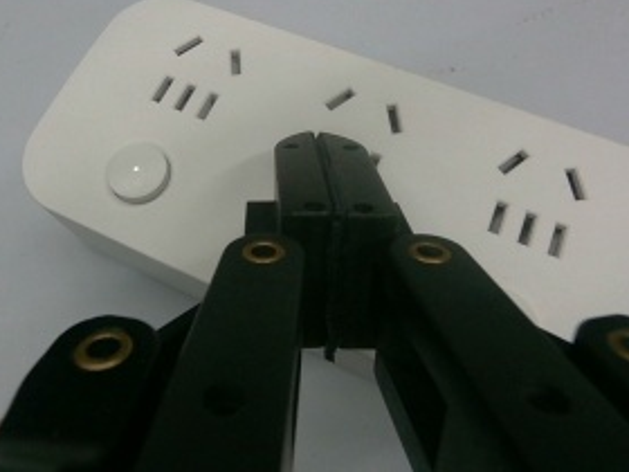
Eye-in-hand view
[request] Suppose the picture is mirrored left-to-right. Is the round button at (x=140, y=171) then to the right or left of the power strip?
[reply] right
[request] Wiping the photo from its right edge toward its left edge, which gets reached sooner, the power strip or the round button at (x=140, y=171)?
[reply] the power strip
